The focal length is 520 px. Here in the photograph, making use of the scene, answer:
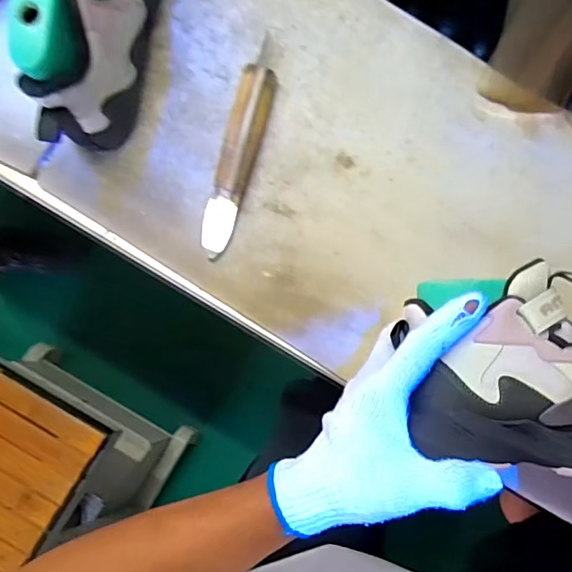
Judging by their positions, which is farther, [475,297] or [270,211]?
[270,211]

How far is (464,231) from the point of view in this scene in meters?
0.432

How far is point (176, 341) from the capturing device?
4.067 ft

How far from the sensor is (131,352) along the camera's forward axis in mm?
1269

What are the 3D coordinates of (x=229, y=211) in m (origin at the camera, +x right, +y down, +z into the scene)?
(-0.044, -0.057, 0.456)

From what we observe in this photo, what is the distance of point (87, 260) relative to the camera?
1224 millimetres

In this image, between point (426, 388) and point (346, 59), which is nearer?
point (426, 388)

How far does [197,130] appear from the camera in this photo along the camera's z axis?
1.587 feet

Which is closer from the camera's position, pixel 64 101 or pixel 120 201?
pixel 64 101

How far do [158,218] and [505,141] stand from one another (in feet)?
0.983

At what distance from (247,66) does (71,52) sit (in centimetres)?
14.2

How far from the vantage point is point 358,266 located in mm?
441

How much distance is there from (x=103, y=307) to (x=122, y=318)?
0.160ft

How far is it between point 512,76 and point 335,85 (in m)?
0.147

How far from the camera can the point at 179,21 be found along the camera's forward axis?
0.505 m

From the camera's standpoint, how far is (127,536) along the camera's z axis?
338mm

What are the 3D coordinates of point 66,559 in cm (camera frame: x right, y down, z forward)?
(-14.2, 18.0, 33.0)

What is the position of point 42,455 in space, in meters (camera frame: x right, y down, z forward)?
(-0.307, 0.221, 0.672)

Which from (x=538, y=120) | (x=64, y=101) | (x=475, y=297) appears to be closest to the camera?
(x=475, y=297)

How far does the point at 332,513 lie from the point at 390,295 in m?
0.186

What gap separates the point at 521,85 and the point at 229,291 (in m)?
0.296

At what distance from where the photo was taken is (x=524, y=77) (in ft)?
1.445

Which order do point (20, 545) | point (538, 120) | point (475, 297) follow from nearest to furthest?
point (475, 297) → point (538, 120) → point (20, 545)
